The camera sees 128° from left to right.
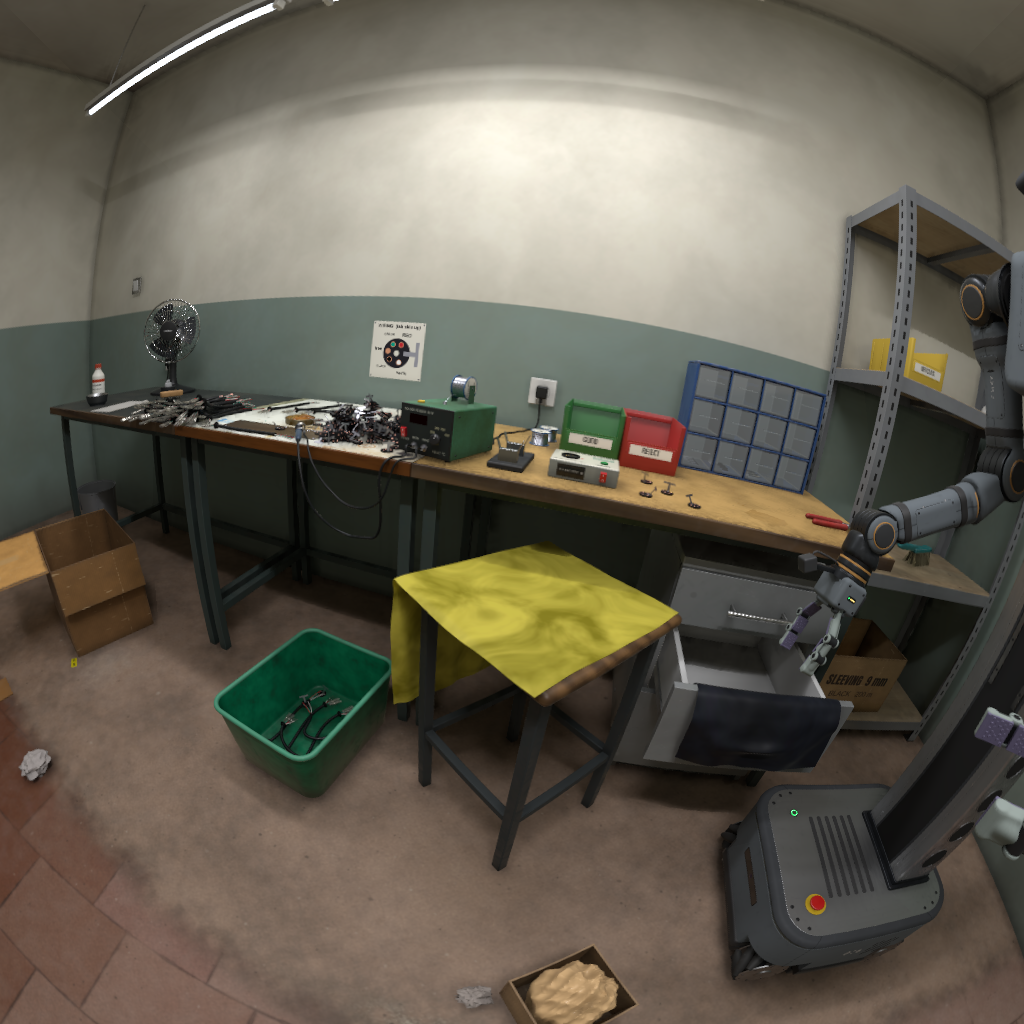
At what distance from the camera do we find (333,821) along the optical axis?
0.826 meters

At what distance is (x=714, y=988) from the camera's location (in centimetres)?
48.3

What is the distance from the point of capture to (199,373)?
5.504ft

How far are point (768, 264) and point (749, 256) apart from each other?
67 mm

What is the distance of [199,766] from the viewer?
0.847 metres

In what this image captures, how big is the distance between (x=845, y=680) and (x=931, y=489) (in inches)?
31.20

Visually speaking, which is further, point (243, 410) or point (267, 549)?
point (267, 549)

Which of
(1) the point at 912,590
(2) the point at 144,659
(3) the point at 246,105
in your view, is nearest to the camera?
(1) the point at 912,590

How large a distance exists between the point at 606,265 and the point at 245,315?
4.664 ft

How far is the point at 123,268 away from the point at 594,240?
2453 mm

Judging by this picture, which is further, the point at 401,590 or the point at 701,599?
the point at 701,599

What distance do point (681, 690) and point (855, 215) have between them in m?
1.497

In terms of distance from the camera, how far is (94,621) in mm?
1059

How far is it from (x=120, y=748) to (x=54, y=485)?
6.936ft

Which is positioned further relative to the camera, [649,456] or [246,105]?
[246,105]

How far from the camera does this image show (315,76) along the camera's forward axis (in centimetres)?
115.2

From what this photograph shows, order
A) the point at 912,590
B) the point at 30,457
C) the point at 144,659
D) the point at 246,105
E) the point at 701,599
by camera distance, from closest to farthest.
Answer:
the point at 701,599 → the point at 912,590 → the point at 144,659 → the point at 246,105 → the point at 30,457

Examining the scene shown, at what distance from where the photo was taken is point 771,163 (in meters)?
1.008

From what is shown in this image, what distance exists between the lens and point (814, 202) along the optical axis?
101.7 cm

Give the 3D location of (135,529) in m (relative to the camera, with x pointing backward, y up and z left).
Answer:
(-1.891, -0.095, 2.038)

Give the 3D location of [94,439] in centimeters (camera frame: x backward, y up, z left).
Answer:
(-200.3, 45.5, 262.2)

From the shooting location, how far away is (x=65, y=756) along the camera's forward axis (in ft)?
2.208

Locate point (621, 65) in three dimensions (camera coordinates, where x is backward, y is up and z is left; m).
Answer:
(-0.987, 1.507, -0.370)
